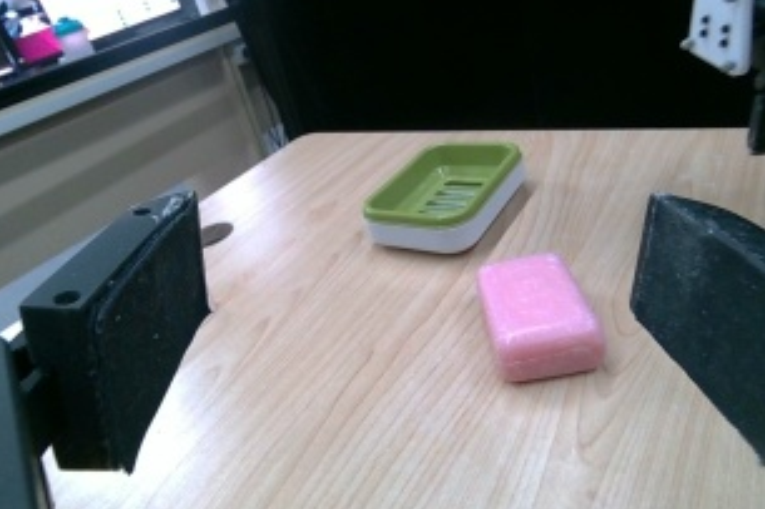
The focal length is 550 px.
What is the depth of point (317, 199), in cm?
55.2
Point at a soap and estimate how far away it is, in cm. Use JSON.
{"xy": [540, 317], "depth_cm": 27.9}
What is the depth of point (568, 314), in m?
0.28
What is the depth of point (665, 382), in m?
0.26
